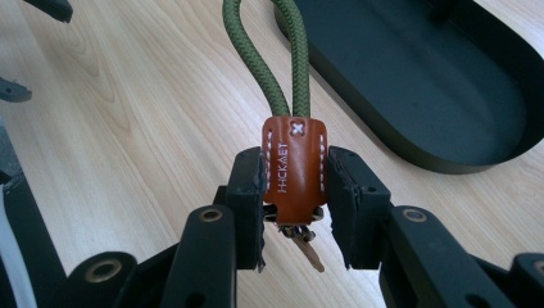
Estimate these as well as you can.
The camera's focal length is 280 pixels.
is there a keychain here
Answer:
yes
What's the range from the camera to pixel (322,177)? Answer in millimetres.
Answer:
101 mm
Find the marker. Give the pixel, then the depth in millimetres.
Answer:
not in view
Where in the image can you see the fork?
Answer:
no fork in view
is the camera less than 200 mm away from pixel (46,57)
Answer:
no
